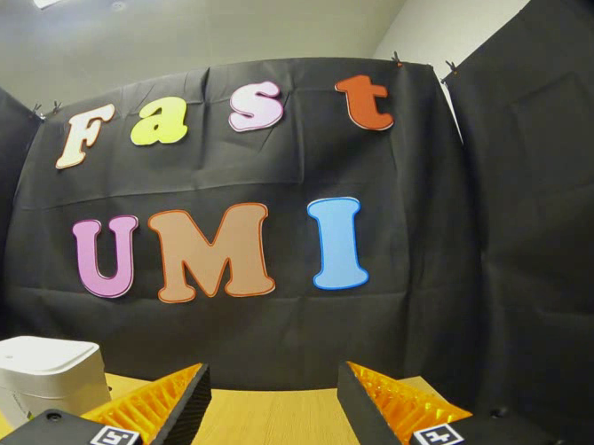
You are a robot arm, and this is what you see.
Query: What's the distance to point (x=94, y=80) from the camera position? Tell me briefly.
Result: From the viewpoint of this photo, point (x=94, y=80) is 1.512 m away.
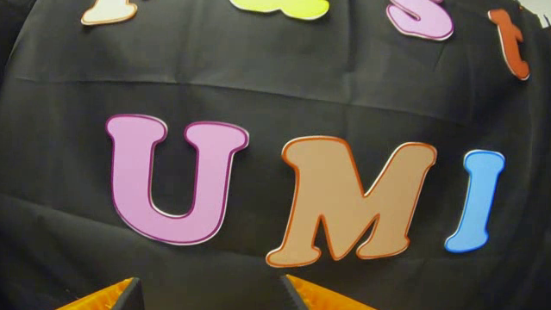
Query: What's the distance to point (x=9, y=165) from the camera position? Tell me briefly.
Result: From the viewpoint of this photo, point (x=9, y=165) is 0.431 m away.
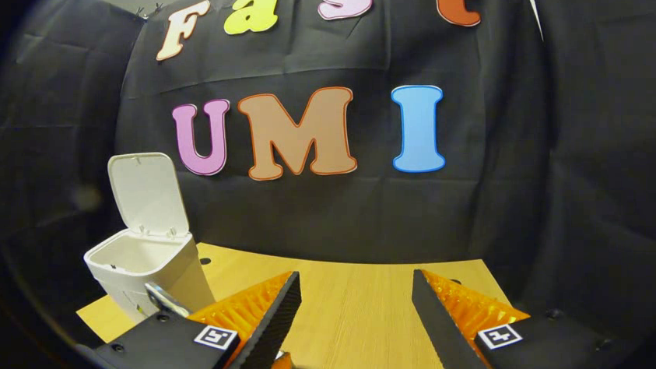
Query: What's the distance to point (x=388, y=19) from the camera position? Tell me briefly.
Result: From the viewpoint of this photo, point (x=388, y=19) is 0.694 m away.
